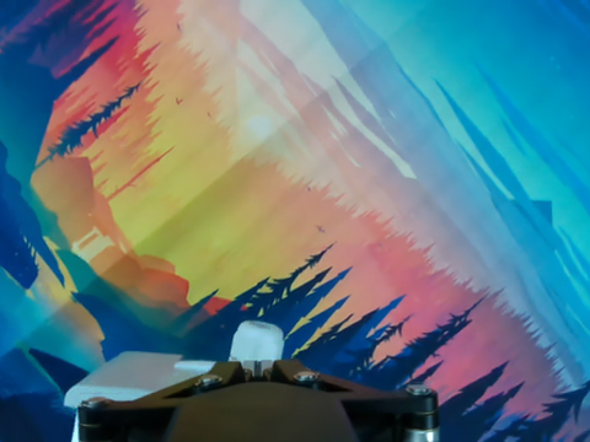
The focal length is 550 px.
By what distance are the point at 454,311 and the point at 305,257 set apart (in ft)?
0.425

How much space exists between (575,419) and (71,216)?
17.60 inches

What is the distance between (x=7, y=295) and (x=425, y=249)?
1.143 feet

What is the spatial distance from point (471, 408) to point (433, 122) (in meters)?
0.237

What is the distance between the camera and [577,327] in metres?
0.468

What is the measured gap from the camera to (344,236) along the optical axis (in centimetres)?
46.2

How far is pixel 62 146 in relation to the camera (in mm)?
453

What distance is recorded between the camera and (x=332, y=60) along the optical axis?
1.518ft

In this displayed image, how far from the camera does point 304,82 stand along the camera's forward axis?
461 mm

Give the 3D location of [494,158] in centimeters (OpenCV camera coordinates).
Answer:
(16.3, -5.1, 46.7)

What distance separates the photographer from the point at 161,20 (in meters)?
0.458

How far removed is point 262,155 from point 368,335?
0.173 m

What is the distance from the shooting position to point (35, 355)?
1.474 feet

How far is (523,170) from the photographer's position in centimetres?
46.7

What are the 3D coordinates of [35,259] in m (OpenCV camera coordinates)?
(-0.216, 0.032, 0.451)

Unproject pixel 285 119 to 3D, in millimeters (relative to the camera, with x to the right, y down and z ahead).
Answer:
(-8, -84, 460)

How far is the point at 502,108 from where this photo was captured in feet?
1.534

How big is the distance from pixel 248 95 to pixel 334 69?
0.074 m
